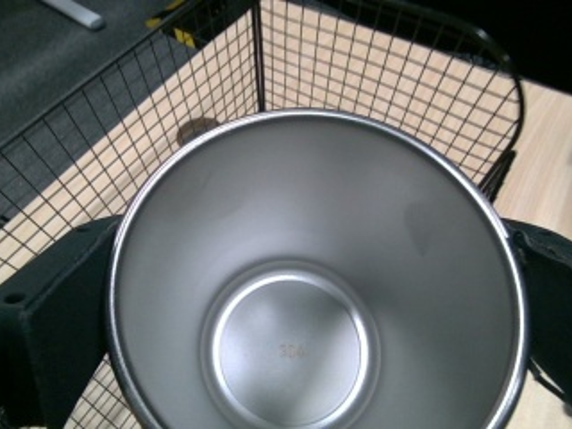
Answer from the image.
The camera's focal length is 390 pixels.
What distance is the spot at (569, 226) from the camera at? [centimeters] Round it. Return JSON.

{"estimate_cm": 34}

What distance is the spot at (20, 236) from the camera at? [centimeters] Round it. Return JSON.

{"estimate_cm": 33}

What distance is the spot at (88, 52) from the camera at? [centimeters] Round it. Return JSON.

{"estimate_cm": 145}

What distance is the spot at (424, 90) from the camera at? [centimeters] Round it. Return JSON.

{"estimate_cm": 43}

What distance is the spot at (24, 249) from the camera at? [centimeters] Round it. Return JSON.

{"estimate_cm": 33}

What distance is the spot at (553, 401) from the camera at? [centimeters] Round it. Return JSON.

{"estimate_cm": 27}

